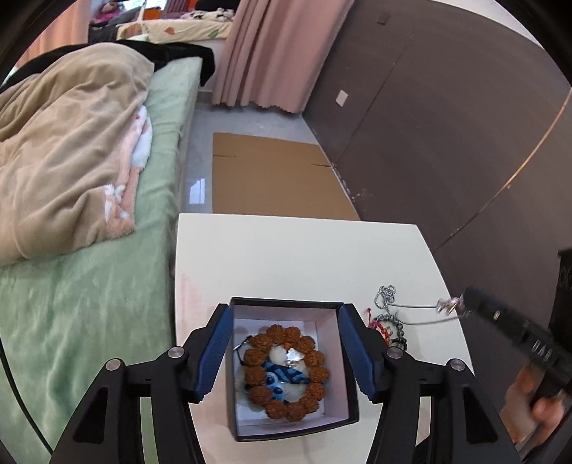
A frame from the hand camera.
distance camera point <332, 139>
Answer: about 1.299 metres
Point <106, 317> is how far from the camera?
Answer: about 0.167 metres
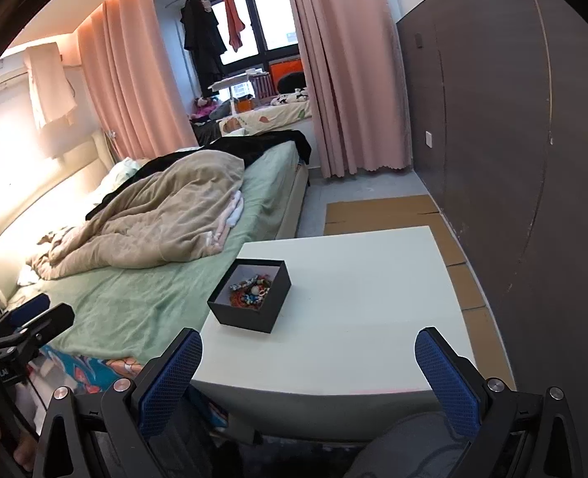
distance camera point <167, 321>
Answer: about 0.466 metres
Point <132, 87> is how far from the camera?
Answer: about 1.626 metres
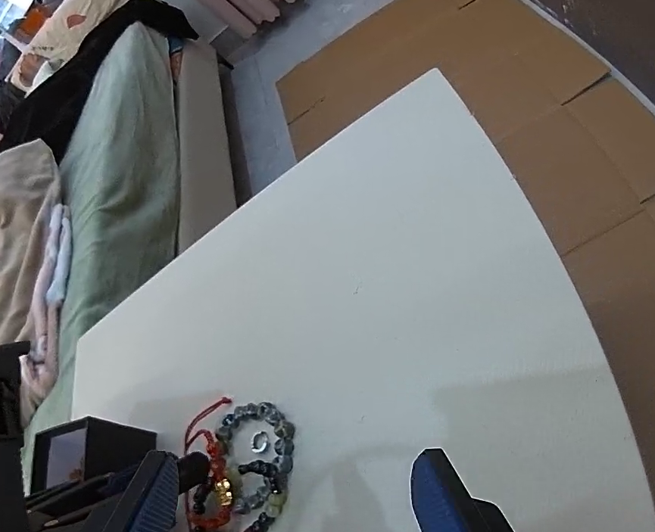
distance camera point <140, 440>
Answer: about 0.298 metres
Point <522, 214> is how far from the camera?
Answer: about 0.208 metres
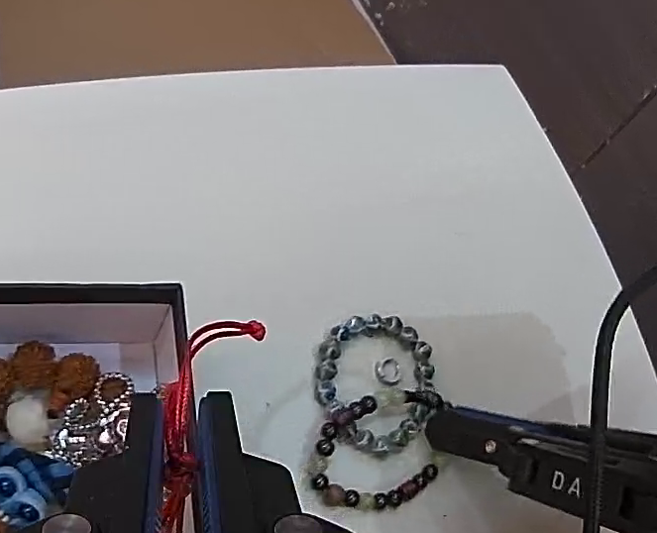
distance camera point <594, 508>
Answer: about 0.161 metres
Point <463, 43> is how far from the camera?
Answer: about 0.921 metres
